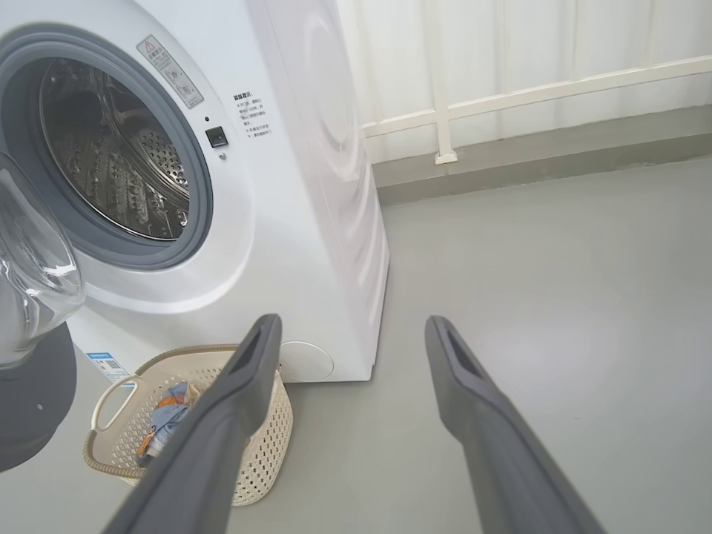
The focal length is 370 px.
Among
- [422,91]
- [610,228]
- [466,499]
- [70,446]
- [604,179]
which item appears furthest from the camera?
[422,91]

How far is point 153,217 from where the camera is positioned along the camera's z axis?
0.713m

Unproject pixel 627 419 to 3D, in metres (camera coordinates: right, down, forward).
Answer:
(0.391, 0.219, 0.511)

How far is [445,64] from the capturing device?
1.229m

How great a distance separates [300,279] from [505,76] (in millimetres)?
1047

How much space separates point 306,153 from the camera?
0.459 m

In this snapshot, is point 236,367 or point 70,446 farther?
point 70,446

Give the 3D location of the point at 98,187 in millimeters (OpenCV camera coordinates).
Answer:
(-486, -151, 669)

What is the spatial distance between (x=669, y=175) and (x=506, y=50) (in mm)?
583

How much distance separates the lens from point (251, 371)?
84mm

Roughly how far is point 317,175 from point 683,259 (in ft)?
2.536

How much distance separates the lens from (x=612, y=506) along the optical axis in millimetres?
424

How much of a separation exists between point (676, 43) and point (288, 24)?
1.233 meters

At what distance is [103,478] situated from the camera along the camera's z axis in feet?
2.022

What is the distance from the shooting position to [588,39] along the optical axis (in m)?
1.111

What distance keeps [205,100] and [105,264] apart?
360mm

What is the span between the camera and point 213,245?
544 millimetres

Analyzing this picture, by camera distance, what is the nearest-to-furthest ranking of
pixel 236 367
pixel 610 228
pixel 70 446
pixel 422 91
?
pixel 236 367 → pixel 70 446 → pixel 610 228 → pixel 422 91

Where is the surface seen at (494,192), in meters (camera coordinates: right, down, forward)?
(0.440, -0.238, 1.204)

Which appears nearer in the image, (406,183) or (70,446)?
(70,446)

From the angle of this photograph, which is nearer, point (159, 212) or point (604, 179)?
point (159, 212)

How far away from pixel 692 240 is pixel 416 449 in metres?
0.754

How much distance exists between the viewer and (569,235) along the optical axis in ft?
3.004
